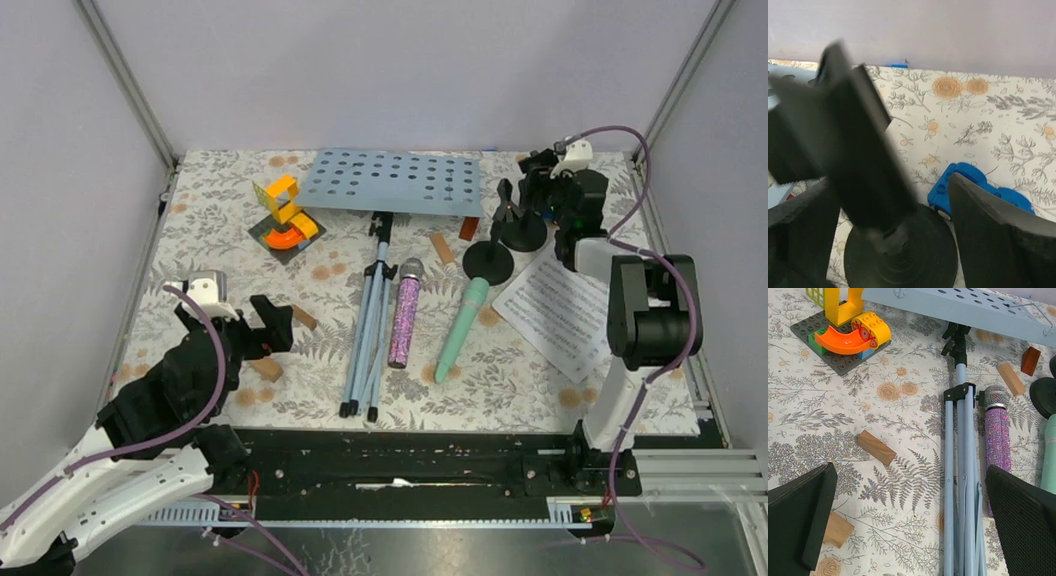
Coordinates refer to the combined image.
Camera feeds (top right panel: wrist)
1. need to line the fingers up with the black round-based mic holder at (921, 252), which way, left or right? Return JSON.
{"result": "right"}
